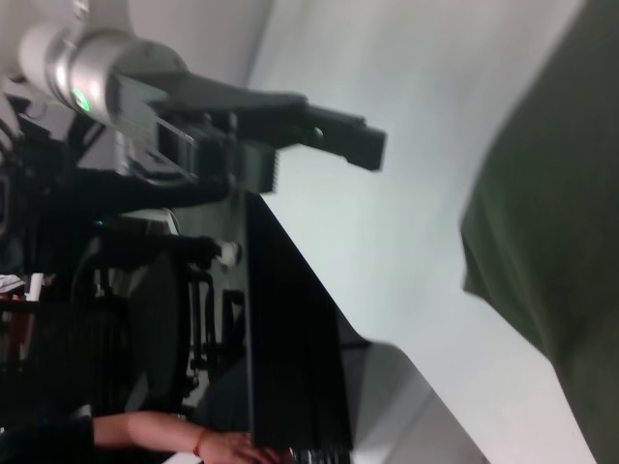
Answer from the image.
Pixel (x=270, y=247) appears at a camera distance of 71.7 centimetres.
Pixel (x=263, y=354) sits 67.7 centimetres from the camera.
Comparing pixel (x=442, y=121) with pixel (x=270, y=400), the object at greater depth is pixel (x=270, y=400).
